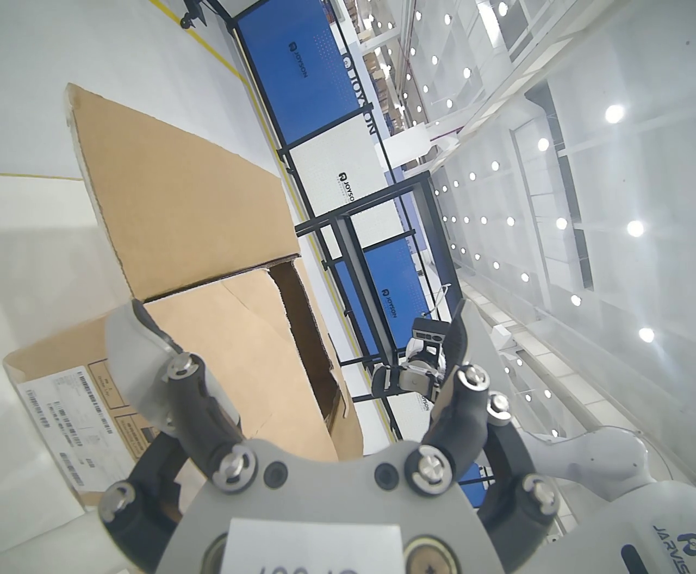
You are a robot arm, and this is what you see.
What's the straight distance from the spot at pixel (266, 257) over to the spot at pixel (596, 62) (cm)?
514 cm
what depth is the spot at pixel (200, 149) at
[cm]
21 cm
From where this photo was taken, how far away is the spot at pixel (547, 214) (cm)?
456 cm
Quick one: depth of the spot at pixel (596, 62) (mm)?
2839 mm
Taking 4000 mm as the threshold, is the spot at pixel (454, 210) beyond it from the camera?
yep
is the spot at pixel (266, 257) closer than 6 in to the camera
nope
